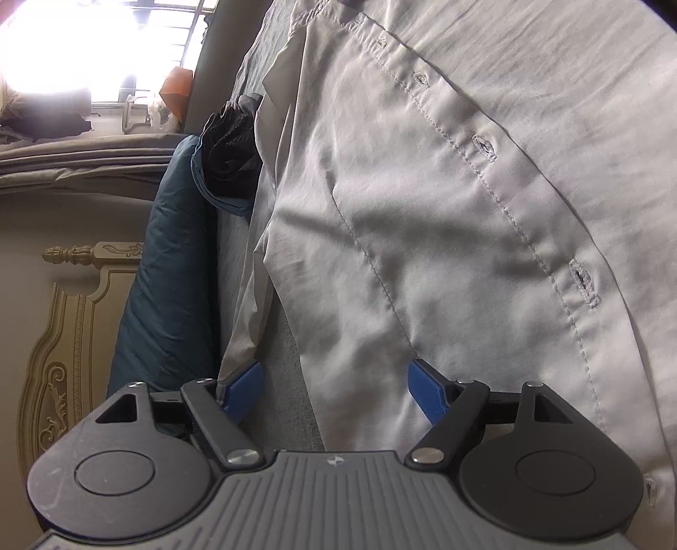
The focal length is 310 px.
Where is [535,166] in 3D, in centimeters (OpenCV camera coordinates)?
(7.2, -4.5, 9.1)

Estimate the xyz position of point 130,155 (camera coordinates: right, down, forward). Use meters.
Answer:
(-1.032, -0.687, 1.229)

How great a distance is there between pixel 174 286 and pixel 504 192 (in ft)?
2.351

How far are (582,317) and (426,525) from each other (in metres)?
0.085

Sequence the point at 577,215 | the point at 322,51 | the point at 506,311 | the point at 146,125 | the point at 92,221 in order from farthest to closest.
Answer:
1. the point at 146,125
2. the point at 92,221
3. the point at 322,51
4. the point at 506,311
5. the point at 577,215

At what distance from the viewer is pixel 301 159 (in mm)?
269

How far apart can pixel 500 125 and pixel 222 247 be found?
649 mm

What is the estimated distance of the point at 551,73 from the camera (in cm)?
7.6

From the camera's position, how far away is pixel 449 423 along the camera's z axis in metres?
0.070

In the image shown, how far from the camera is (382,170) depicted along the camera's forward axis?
17.0cm

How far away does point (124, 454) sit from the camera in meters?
0.051

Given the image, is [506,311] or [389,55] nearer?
[506,311]

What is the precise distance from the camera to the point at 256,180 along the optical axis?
43.7cm

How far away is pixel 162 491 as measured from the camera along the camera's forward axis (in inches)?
1.72

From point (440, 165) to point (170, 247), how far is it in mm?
727

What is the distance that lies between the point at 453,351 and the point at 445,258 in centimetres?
4.2

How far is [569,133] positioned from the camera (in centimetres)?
7.6

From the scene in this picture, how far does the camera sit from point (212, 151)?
1.485 ft

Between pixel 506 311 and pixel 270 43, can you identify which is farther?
pixel 270 43

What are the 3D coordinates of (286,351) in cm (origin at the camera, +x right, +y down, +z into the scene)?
(-5.1, 6.1, 32.1)

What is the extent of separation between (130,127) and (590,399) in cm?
248.8

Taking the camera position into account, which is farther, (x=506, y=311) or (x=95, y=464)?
(x=506, y=311)

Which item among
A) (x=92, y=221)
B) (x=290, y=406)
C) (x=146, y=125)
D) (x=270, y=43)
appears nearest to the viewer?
(x=290, y=406)
